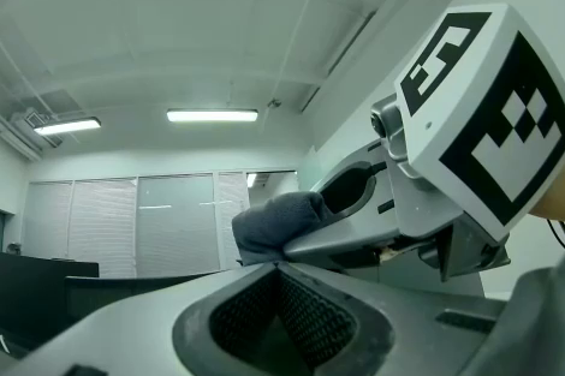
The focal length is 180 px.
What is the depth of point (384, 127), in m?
0.105
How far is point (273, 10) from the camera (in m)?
1.704
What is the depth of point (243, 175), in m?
2.848
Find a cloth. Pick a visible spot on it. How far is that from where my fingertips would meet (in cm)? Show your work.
Where the fingertips would meet: at (284, 257), depth: about 11.0 cm
Cloth: at (283, 224), depth: about 13.5 cm
Forward = object depth - fingertip depth = 13.5 - 11.0 = 2.5 cm
Right of the fingertips: about 0.0 cm
Down from the fingertips: about -1.5 cm
Total distance = sqrt(forward^2 + right^2 + down^2) = sqrt(2.5^2 + 0.0^2 + (-1.5)^2) = 2.9 cm
